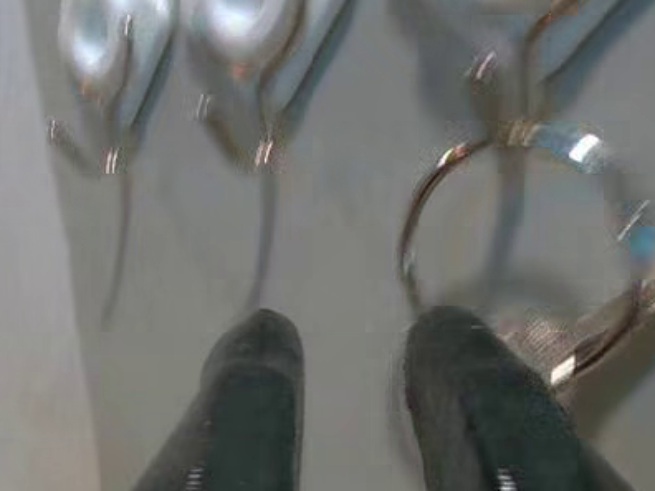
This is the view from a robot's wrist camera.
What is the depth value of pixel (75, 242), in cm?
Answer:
Its depth is about 23.8 cm.
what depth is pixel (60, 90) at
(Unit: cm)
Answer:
I'd say 22.6 cm.
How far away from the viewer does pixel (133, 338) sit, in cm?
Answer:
Depth: 22.2 cm.
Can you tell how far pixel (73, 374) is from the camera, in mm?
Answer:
I'd estimate 257 mm.
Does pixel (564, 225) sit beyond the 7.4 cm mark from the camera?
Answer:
yes
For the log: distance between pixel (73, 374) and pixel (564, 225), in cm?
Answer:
Approximately 20.4 cm.
